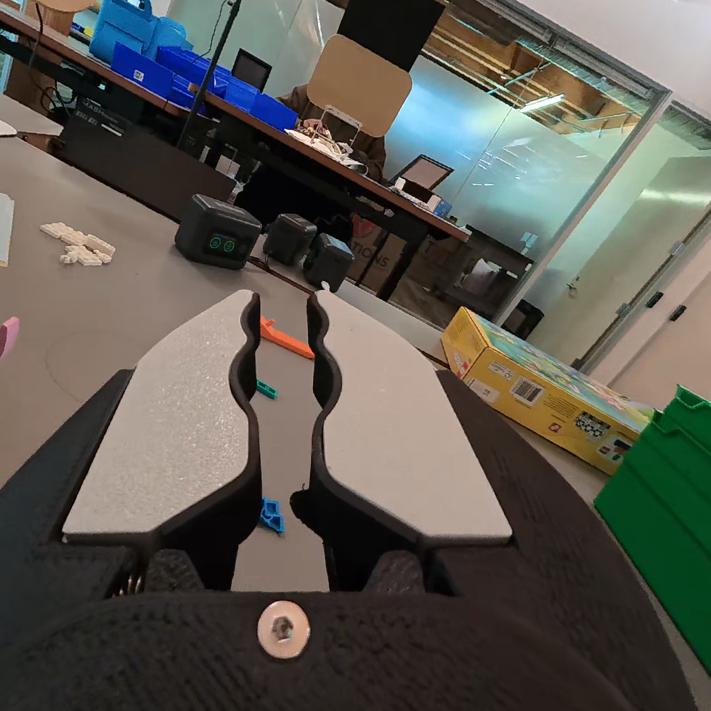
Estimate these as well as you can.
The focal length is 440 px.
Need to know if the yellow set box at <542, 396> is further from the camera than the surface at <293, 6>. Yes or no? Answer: no
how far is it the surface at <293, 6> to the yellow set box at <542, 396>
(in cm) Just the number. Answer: 396.8
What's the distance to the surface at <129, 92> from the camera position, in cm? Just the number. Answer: 154.9
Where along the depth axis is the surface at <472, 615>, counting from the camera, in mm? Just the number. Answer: 56
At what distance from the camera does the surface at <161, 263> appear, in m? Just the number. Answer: 0.382
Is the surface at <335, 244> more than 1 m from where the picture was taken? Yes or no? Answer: no
